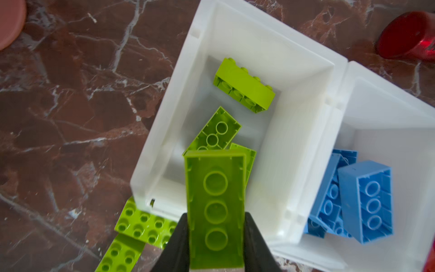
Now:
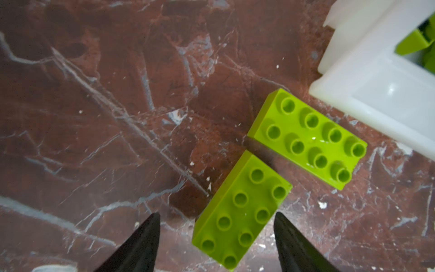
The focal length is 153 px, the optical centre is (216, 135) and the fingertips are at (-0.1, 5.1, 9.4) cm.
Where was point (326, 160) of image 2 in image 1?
[154, 238]
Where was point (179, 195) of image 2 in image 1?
[79, 263]
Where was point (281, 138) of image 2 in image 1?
[130, 228]
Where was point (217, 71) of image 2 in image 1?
[99, 183]
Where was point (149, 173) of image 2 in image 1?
[57, 252]
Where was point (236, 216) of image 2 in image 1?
out of view
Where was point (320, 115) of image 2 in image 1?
[148, 215]
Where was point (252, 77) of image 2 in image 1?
[122, 183]
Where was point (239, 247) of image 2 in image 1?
out of view
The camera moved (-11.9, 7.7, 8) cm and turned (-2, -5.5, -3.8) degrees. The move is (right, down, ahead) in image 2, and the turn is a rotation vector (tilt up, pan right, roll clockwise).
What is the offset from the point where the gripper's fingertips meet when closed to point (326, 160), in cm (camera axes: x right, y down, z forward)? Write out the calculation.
In image 1: (154, 238)
Lens distortion: small
Without the rotation = (154, 238) rotated by (2, 5.5, 3.8) degrees = (166, 223)
Parallax in x = 166 - 326 = -160 px
Pixels from centre = 166 - 216 = -50 px
Depth = (focal length × move right - pixels from centre × move ahead) / parallax = (153 × (-11.9) - (-50) × 8) / (-160) = (-1820.7 - (-400)) / (-160) = -1420.7 / (-160) = 8.9 cm
Right of the camera = (x - centre x) × depth / focal length = (326 - 216) × 8.9 / 153 = 6.4 cm
Down from the camera = (y - centre y) × depth / focal length = (160 - 135) × 8.9 / 153 = 1.5 cm
Offset = (right, down, depth) - fingertips = (6.4, 1.5, 8.9) - (-0.1, 5.1, 9.4) = (6.5, -3.6, -0.5) cm
Between the fingers? no
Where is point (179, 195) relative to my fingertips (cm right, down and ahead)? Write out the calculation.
In image 1: (79, 263)
Lens distortion: small
Without the rotation = (79, 263) rotated by (2, 5.5, 3.8) degrees = (99, 237)
Parallax in x = 99 - 179 = -80 px
Pixels from centre = 99 - 216 = -117 px
Depth = (focal length × move right - pixels from centre × move ahead) / parallax = (153 × (-11.9) - (-117) × 8) / (-80) = (-1820.7 - (-936)) / (-80) = -884.7 / (-80) = 11.1 cm
Right of the camera ≈ -2.7 cm
Down from the camera ≈ 4.1 cm
Offset = (right, down, depth) - fingertips = (-2.7, 4.1, 11.1) - (-0.1, 5.1, 9.4) = (-2.6, -1.0, 1.7) cm
Between the fingers? no
